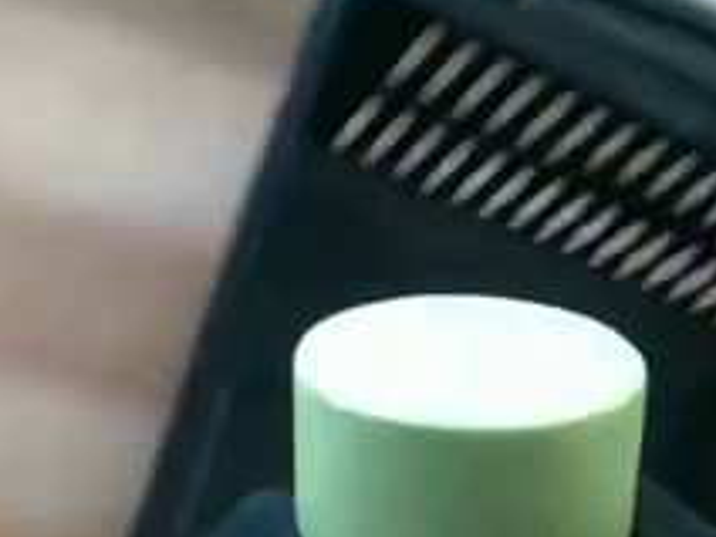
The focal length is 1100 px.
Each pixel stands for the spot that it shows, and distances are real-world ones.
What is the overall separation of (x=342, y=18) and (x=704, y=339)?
0.404 feet

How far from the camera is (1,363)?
0.653ft

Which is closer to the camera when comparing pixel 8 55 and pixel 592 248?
pixel 8 55

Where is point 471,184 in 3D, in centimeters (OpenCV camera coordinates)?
(2.3, -1.7, 23.0)

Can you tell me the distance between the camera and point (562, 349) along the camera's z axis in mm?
97

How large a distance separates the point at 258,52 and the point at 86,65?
3.6 cm

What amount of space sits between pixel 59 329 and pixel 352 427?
13.5 centimetres

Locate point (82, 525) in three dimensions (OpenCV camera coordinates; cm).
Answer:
(-5.1, 4.7, 19.8)

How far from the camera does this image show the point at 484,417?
0.265 ft

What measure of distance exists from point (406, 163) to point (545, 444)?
0.499 feet

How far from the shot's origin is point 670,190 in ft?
0.722

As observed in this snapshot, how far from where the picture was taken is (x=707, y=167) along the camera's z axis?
0.694 feet

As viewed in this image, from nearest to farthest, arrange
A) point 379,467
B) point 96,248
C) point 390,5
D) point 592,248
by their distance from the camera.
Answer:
1. point 379,467
2. point 390,5
3. point 96,248
4. point 592,248

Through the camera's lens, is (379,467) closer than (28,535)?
Yes

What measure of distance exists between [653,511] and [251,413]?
0.414 ft

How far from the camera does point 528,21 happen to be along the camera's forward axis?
198 mm

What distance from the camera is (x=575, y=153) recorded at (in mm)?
217

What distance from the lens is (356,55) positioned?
202 mm

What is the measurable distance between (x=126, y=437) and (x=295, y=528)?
0.117 meters

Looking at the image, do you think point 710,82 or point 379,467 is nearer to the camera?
point 379,467

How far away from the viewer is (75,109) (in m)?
0.215

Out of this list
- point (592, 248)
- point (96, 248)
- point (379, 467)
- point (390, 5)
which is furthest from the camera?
point (592, 248)

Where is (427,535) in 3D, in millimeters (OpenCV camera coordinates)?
(5, 20, 81)
